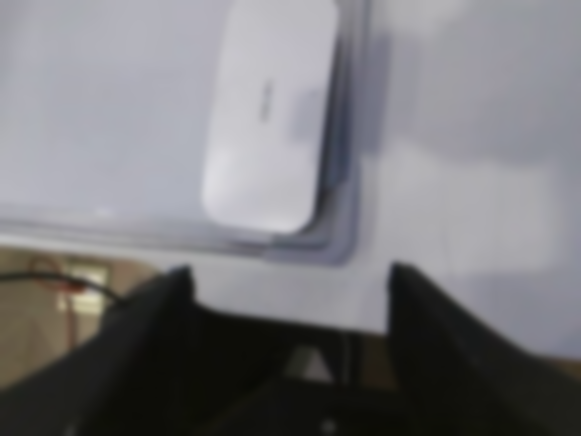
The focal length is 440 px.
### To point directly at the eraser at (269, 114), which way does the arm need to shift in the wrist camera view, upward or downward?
up

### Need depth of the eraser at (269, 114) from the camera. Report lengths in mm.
approximately 231mm

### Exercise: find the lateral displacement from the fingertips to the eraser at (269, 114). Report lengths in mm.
left by 7mm

